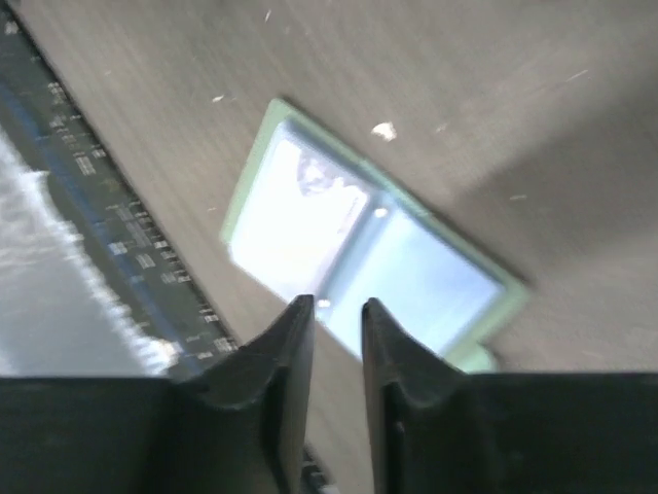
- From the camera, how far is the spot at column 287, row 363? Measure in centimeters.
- 9.5 centimeters.
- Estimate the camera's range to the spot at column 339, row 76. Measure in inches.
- Its depth is about 8.5 inches.
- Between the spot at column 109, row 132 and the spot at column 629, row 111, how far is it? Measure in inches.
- roughly 12.5 inches
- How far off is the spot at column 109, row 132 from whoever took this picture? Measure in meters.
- 0.326 meters from the camera.
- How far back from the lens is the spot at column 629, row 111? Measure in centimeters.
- The camera is 15.8 centimeters from the spot at column 629, row 111.
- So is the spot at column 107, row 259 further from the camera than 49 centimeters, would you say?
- no
